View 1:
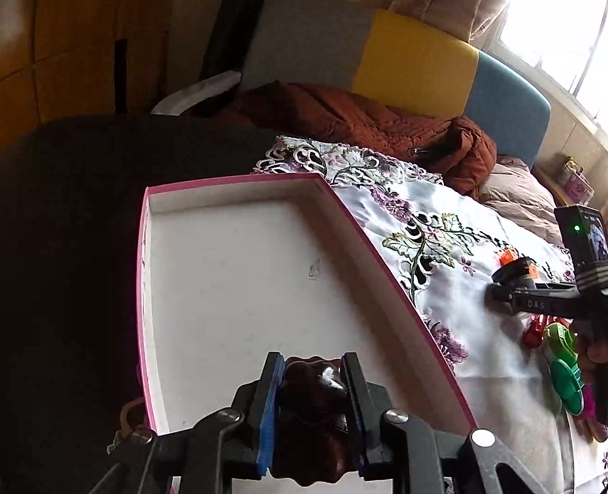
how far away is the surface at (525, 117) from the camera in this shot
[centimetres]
75.5
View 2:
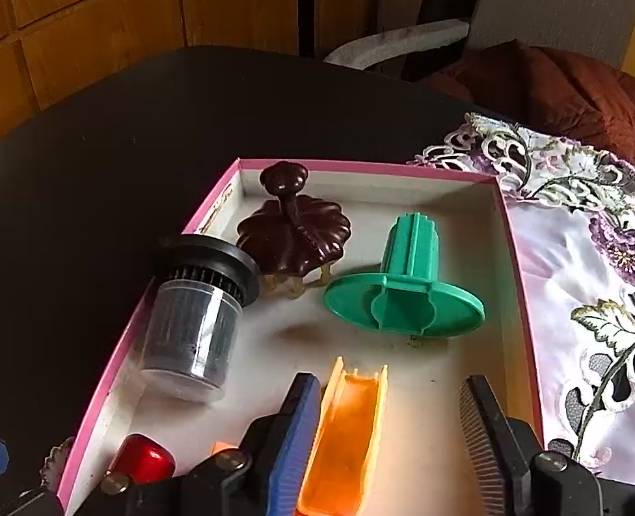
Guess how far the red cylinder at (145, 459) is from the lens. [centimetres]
13.8
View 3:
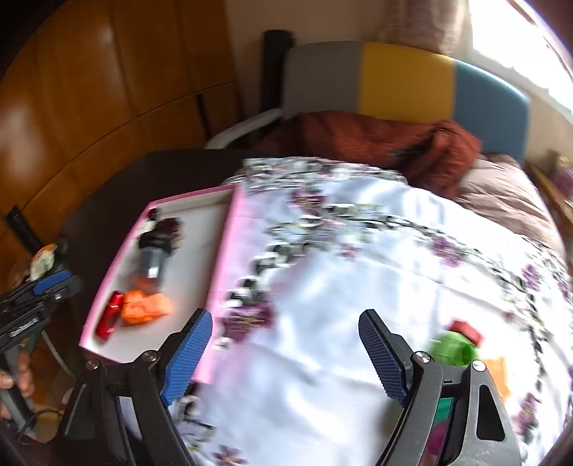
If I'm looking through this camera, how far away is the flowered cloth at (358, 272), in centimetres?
24.5
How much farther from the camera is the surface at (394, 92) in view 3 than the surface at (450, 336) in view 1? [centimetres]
36.8
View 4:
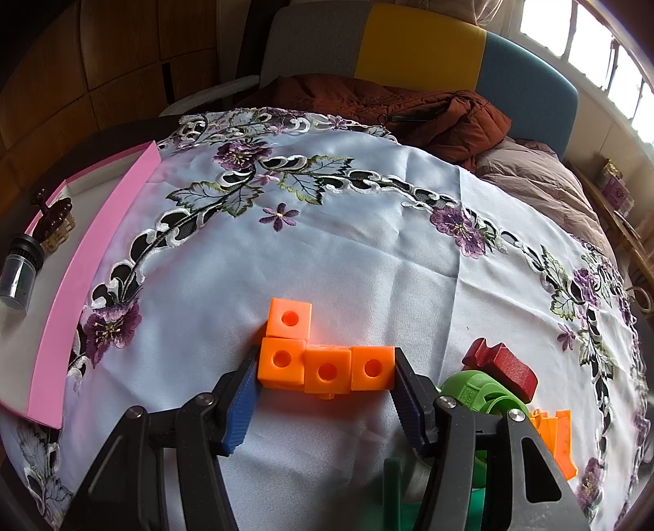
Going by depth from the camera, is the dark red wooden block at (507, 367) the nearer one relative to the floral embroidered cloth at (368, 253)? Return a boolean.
true
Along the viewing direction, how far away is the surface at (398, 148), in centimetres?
26.8
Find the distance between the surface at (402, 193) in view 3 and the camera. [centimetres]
34.2
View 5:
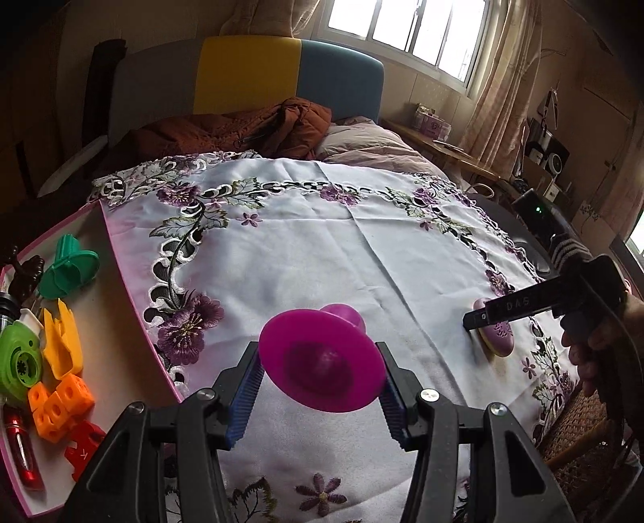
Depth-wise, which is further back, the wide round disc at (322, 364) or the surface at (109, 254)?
surface at (109, 254)
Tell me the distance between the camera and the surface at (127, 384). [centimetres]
12.0
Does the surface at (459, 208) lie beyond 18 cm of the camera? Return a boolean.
true
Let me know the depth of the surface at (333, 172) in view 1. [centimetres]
38.5
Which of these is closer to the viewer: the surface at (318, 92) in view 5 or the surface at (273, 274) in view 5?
surface at (273, 274) in view 5
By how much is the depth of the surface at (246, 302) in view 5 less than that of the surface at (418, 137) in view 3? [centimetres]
31.1
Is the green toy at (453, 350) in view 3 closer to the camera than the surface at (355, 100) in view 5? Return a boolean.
true
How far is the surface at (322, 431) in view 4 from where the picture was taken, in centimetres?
10.2
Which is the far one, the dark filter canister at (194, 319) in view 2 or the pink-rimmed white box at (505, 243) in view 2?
pink-rimmed white box
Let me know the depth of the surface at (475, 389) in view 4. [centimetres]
8.5
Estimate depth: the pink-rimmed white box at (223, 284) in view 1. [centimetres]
22.2
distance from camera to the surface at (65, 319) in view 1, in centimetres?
16.8
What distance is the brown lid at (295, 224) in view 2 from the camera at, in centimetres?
21.0
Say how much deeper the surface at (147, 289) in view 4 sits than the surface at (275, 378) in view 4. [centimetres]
3.5
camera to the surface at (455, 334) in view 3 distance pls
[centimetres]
15.0
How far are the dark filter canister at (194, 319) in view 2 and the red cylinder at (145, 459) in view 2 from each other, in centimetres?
6.4
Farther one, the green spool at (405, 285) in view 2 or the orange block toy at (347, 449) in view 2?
green spool
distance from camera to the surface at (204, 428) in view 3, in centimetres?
14.2
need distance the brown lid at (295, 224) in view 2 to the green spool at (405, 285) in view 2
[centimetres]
6.9
